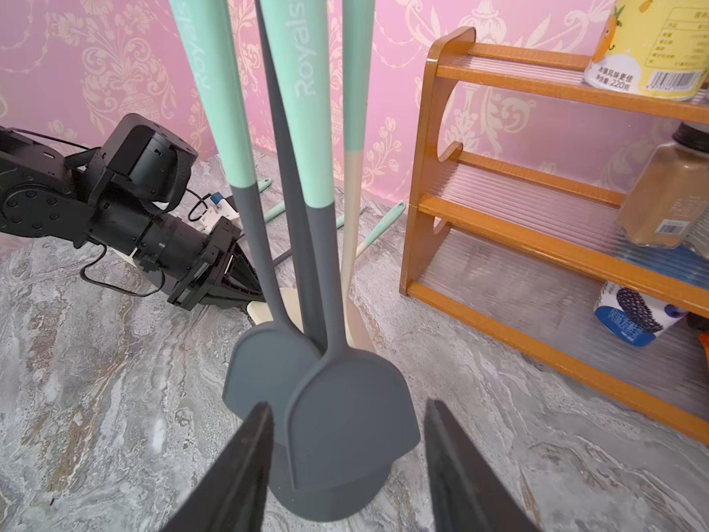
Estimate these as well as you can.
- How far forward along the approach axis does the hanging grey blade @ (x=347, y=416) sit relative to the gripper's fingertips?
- About 8.6 centimetres along the axis.
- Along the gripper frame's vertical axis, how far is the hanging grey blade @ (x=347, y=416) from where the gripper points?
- Shift 11.7 centimetres down.
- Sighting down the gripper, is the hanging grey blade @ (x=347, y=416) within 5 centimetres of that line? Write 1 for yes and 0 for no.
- 0
